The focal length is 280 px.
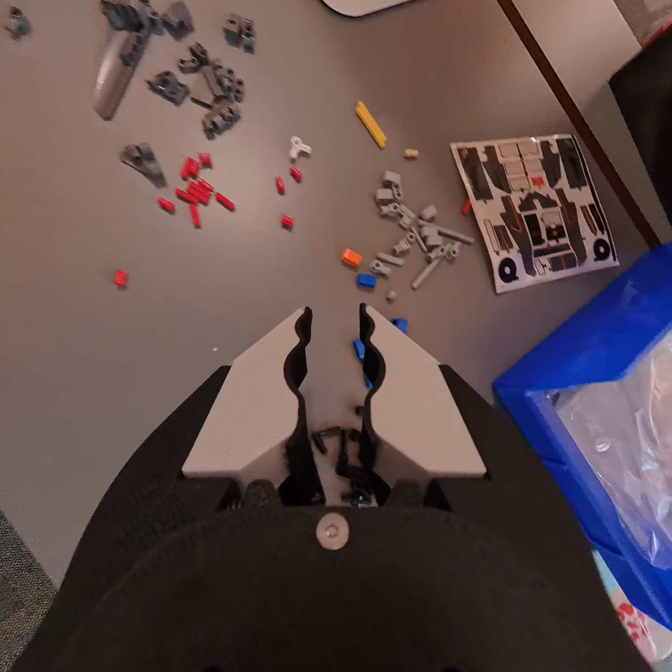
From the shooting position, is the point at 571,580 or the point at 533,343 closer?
the point at 571,580

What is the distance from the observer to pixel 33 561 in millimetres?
746

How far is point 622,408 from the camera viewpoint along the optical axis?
0.651 feet

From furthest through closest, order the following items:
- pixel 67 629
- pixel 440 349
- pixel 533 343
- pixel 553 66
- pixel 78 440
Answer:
pixel 553 66 → pixel 533 343 → pixel 440 349 → pixel 78 440 → pixel 67 629

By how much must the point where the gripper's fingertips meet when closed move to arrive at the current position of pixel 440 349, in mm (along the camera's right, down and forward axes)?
(89, 27, 89)

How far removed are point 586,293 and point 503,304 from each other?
10.2cm

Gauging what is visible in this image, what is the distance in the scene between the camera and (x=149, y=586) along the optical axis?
0.04 metres

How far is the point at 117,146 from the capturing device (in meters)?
0.20

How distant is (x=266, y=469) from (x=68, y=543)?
0.658 feet

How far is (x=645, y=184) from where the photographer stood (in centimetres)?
32.4

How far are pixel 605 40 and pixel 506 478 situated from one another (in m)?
0.55

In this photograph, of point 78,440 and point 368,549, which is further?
point 78,440

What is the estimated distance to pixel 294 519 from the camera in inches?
2.00

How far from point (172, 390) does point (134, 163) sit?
6.46 inches

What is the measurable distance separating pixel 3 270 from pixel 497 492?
28.1 centimetres

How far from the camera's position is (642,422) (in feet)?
0.63

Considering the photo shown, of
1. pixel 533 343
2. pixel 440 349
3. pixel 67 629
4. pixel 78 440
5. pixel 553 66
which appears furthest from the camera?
pixel 553 66

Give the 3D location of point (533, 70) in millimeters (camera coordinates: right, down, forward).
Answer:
(214, -288, 305)

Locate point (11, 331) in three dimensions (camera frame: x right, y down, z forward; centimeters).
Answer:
(-20.2, -0.2, 17.5)

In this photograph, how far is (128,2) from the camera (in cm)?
19.9

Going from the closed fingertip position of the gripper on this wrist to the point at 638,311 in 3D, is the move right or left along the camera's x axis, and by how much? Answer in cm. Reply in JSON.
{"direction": "right", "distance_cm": 21.3}

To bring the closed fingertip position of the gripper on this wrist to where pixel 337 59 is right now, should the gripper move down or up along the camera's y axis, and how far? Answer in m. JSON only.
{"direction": "up", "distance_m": 0.232}

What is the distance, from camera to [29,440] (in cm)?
17.1

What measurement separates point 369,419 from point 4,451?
0.23 meters

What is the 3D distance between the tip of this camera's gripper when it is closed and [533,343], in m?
0.22

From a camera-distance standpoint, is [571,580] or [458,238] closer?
[571,580]

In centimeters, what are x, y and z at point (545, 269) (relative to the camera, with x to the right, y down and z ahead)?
(20.4, -6.5, 27.5)
